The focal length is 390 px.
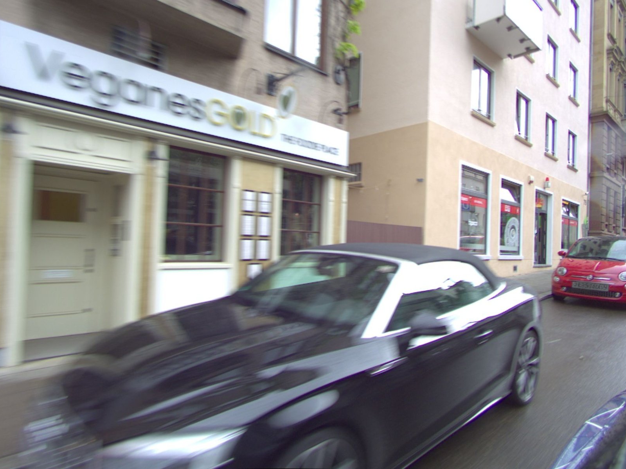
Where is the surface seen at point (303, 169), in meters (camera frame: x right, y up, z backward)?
(-0.17, 1.10, -6.78)

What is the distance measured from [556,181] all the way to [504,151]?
5.32 m

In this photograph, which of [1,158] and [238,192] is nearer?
[1,158]

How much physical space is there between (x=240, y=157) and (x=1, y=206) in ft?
9.84

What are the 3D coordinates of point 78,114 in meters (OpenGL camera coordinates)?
(-2.59, 1.28, -4.10)

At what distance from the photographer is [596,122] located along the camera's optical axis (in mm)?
22729

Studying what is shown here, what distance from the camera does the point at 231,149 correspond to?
5493 millimetres

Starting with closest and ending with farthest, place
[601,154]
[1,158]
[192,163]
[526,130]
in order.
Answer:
[1,158], [192,163], [526,130], [601,154]

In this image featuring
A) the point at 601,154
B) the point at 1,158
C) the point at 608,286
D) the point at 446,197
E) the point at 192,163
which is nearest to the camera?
the point at 1,158

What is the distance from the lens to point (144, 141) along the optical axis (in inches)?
185

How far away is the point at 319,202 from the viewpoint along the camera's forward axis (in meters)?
7.15

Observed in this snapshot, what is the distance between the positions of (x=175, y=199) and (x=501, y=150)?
1041 cm

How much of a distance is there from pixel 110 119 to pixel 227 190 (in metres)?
1.90

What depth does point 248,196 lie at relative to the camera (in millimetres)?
5852

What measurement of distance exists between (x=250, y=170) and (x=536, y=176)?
12.5 meters

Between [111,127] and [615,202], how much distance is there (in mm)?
27752

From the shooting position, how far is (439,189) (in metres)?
9.94

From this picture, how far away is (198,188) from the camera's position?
18.1 feet

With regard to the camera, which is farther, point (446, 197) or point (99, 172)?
point (446, 197)

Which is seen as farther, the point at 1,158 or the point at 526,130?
the point at 526,130

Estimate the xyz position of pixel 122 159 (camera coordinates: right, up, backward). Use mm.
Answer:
(-2334, 882, -4592)

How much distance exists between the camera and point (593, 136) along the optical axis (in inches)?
896

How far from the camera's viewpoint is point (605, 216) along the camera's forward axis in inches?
881
